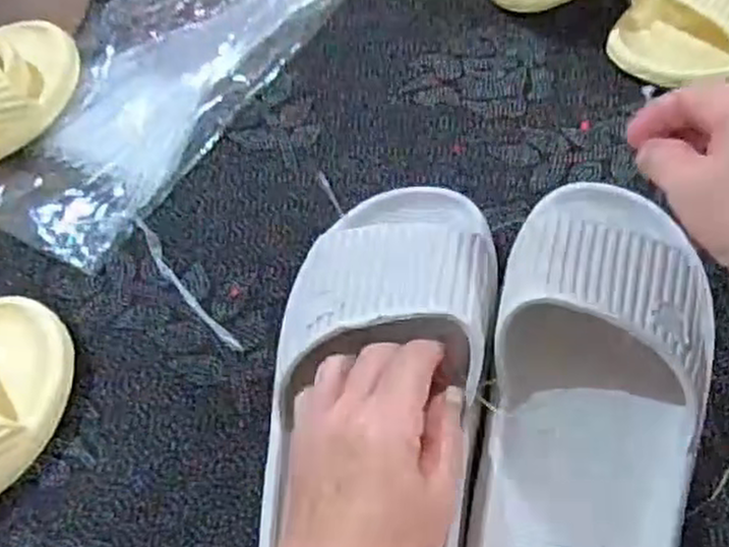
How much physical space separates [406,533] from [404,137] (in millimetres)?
290

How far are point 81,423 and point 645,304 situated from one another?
294 mm

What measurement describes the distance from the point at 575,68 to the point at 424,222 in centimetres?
19.3

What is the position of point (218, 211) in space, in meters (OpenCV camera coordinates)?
(-0.089, -0.037, 0.497)

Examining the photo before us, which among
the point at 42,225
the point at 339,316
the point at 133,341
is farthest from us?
the point at 42,225

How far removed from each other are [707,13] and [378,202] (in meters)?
0.257

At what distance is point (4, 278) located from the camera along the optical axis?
48.6 cm

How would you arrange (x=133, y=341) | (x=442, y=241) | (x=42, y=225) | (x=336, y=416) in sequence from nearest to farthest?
(x=336, y=416) < (x=442, y=241) < (x=133, y=341) < (x=42, y=225)

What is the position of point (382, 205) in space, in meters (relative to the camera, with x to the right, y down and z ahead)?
(0.012, -0.039, 0.457)

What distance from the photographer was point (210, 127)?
0.535 m

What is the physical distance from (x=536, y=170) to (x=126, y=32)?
0.992ft

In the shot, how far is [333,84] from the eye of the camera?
0.550 metres

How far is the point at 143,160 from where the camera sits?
1.692 feet

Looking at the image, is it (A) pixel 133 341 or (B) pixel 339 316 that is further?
(A) pixel 133 341

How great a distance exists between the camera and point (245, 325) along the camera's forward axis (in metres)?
0.452

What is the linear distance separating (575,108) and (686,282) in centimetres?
17.6

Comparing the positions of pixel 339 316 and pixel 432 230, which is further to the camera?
pixel 432 230

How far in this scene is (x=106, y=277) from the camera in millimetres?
477

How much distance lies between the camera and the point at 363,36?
57.3cm

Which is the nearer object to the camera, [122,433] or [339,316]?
[339,316]

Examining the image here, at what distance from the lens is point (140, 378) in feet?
1.425

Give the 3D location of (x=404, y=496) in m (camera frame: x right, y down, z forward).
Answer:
(0.016, 0.088, 0.304)

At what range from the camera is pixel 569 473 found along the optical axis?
1.174 feet
